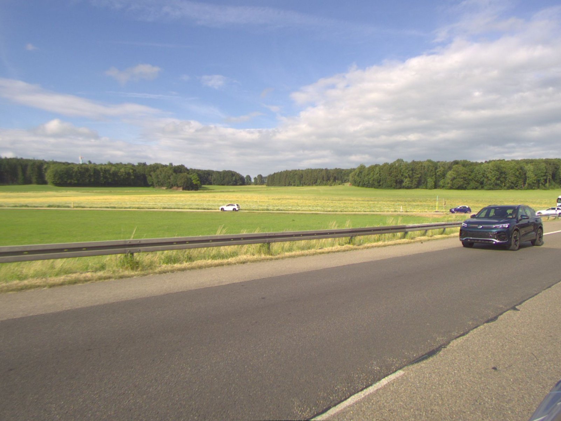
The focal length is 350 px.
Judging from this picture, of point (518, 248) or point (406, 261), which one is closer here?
point (406, 261)

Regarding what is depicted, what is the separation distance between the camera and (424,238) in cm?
1600

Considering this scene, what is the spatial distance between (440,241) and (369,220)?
3916cm

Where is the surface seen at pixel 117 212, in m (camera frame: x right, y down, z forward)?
(-34.73, 0.44, 75.58)

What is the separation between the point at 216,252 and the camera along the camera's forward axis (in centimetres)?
1310

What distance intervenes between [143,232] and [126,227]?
7220mm

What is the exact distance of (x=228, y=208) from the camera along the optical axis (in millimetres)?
77081

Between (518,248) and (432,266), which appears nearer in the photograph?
(432,266)

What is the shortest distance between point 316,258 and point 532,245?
9635 millimetres

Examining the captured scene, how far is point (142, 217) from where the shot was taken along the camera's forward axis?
6143 cm

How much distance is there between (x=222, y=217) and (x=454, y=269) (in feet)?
182

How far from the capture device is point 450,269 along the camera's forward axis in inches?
325

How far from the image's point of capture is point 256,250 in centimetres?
1067

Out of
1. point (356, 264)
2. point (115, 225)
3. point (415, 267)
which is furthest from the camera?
point (115, 225)

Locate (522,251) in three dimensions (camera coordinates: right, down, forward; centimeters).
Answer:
(825, 134, 1160)

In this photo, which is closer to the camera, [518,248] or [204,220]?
[518,248]

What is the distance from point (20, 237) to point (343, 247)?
104ft

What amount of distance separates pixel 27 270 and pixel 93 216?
59423 mm

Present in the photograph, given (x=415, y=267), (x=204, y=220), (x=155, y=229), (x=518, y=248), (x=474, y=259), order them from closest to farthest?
(x=415, y=267), (x=474, y=259), (x=518, y=248), (x=155, y=229), (x=204, y=220)

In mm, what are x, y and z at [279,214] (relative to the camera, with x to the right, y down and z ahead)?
(-44, 786, 69656)

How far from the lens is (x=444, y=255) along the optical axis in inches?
426

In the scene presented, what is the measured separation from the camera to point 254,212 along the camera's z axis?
73613mm

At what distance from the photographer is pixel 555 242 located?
14288mm
